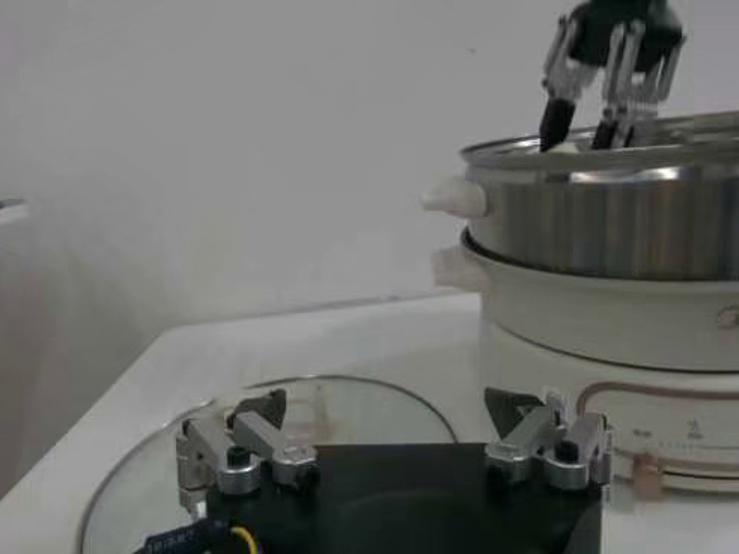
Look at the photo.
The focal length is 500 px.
The spot at pixel (125, 494) and the spot at pixel (358, 234): distance? Use inches. Just the number.
17.0
I'd like the distance from the camera to the spot at pixel (125, 494). Use inches. Just the number.
14.9
depth of the spot at pixel (94, 47)
Use inches. Just the number.
24.7
Which is closer: the spot at pixel (443, 196), the spot at pixel (85, 455)?
spot at pixel (443, 196)
